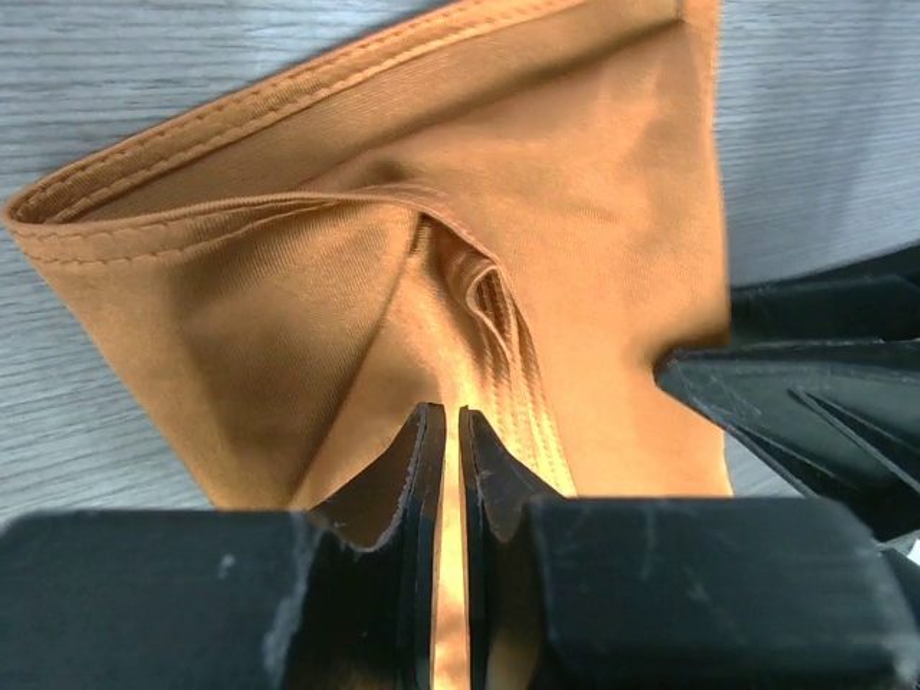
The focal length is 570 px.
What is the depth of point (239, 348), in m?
0.123
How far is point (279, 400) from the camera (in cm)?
13.1
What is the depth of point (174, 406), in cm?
12.2
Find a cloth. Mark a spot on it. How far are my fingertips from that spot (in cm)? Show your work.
Where the fingertips would meet: pixel (448, 417), depth: about 14.9 cm
Cloth: pixel (457, 212), depth: about 13.2 cm
Ahead = object depth - fingertip depth = 13.2 - 14.9 = -1.7 cm
Right of the fingertips: about 0.2 cm
Down from the fingertips: about -5.0 cm
Distance = sqrt(ahead^2 + right^2 + down^2) = sqrt((-1.7)^2 + 0.2^2 + (-5.0)^2) = 5.3 cm
